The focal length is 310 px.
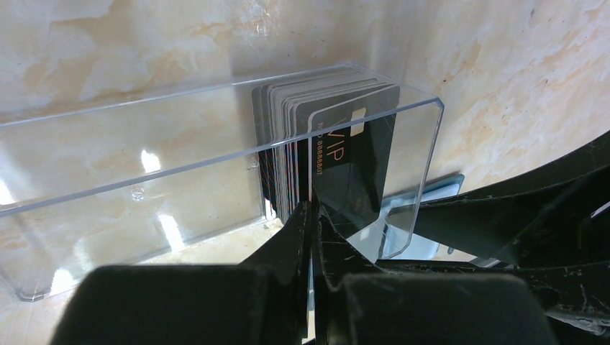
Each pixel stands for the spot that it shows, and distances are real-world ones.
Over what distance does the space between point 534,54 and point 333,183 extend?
21.7 centimetres

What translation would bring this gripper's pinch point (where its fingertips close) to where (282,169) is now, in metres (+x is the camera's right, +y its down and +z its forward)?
(-0.014, -0.021, 0.003)

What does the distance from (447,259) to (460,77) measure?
9.56 inches

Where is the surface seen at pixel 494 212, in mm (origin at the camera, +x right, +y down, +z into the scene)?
(92, 20, 155)

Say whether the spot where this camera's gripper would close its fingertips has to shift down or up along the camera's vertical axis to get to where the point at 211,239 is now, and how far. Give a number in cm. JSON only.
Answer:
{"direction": "down", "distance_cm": 2.2}

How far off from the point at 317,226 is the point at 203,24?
0.313 ft

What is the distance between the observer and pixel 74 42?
0.112m

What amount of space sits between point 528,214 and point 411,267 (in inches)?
2.46

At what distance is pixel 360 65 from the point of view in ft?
0.576

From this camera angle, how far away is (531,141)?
12.68 inches

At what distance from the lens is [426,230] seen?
0.594ft

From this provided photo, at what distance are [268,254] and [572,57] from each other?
0.334m

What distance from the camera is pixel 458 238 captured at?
0.577 feet

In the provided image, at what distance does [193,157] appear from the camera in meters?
0.158

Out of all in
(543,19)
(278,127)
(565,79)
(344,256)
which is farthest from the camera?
(565,79)

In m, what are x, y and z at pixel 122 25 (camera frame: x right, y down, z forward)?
(-0.071, -0.056, 0.116)

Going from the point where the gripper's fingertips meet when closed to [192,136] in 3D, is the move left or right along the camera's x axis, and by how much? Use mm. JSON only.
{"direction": "left", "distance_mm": 58}

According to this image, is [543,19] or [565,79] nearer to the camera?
[543,19]

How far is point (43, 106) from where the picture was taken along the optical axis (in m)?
0.118

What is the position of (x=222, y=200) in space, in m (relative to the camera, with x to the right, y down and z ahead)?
(-0.051, 0.016, 0.180)

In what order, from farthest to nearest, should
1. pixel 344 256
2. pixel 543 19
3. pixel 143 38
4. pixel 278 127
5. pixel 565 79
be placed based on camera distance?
1. pixel 565 79
2. pixel 543 19
3. pixel 278 127
4. pixel 143 38
5. pixel 344 256

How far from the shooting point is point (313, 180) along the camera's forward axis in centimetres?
14.4

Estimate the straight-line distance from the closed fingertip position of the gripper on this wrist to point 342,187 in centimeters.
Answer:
2.2

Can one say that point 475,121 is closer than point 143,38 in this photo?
No

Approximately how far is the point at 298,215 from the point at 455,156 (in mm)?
200

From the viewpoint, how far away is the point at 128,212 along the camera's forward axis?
157 millimetres

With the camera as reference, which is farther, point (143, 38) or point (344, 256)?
point (143, 38)
